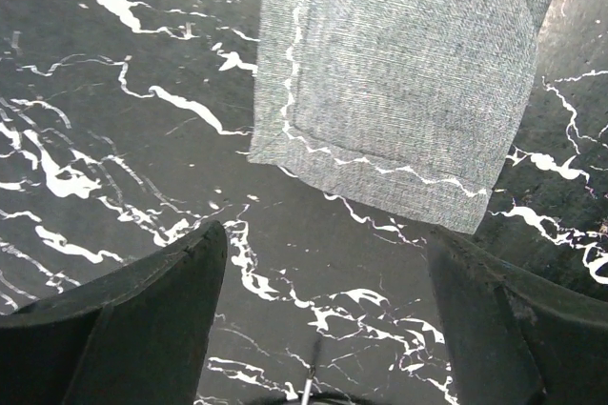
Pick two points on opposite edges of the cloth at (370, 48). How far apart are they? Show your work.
Real span ~ 14.3 cm
Endpoints: (261, 17), (528, 94)
Apparent span = sqrt((528 - 261)**2 + (94 - 17)**2) = 278 px
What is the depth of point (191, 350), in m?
0.114
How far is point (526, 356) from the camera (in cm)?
7.5
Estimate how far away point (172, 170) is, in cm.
26.6
